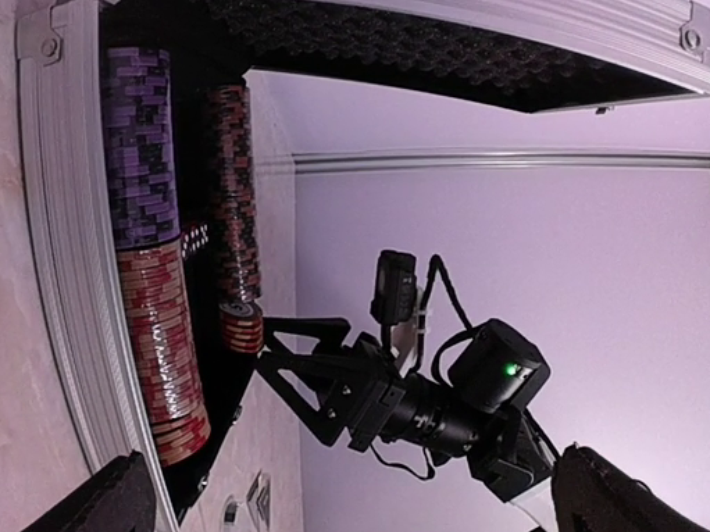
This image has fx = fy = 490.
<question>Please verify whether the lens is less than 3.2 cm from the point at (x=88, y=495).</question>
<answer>no</answer>
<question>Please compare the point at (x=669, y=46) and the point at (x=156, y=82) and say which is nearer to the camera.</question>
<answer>the point at (x=669, y=46)</answer>
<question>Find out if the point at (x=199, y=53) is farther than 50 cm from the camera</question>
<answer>no</answer>
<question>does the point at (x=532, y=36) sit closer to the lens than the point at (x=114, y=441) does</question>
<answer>yes</answer>
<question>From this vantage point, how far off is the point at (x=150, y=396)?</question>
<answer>16.9 cm</answer>
